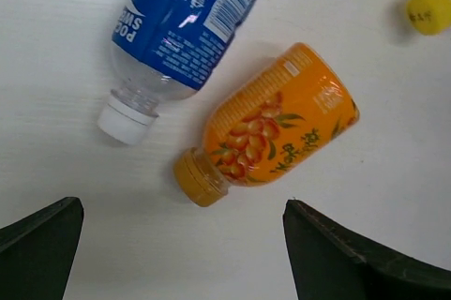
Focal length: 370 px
### If a sheet slid horizontally across the camera's lens and covered the bottle near (296, 106) before the cap near (436, 7), which side did it come in from, right or left?
left

### Scanning the photo from the right edge inward, does the bottle near (296, 106) show up earlier than the cap near (436, 7)?
no

